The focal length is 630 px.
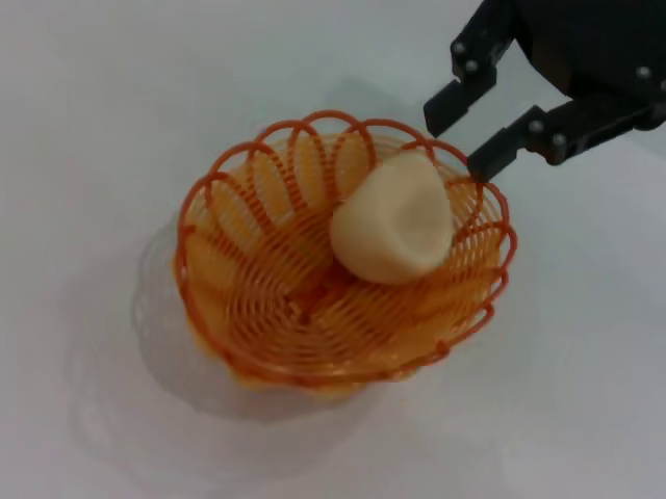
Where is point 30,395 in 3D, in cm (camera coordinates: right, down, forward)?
(-11.0, 5.3, 23.8)

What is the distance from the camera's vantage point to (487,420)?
297 mm

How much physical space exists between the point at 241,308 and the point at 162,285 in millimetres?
39

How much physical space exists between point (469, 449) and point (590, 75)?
0.17 m

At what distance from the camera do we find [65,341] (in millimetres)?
254

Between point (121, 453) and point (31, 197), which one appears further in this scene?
point (31, 197)

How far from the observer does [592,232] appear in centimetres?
41.0

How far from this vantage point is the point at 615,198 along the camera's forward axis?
44.1 cm

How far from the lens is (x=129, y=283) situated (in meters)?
0.28

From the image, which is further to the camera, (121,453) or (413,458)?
(413,458)

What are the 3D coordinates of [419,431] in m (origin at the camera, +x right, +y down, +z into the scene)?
(0.041, 0.080, 0.282)

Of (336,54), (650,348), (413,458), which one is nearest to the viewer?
(413,458)

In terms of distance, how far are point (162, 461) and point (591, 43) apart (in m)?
0.23

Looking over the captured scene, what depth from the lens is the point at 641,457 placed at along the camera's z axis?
313 mm

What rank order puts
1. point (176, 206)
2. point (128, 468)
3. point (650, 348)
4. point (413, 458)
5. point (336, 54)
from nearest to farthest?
point (128, 468)
point (413, 458)
point (176, 206)
point (650, 348)
point (336, 54)

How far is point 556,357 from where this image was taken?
1.099 ft

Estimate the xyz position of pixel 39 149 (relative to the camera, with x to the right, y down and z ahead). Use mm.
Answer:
(-138, -50, 308)

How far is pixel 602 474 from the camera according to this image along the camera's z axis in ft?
0.98

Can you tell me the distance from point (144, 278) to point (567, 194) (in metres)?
0.28

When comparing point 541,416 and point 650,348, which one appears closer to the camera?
point 541,416

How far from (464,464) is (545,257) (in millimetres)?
153

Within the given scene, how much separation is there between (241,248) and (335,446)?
95 mm

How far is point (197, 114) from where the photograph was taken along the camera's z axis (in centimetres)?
35.7
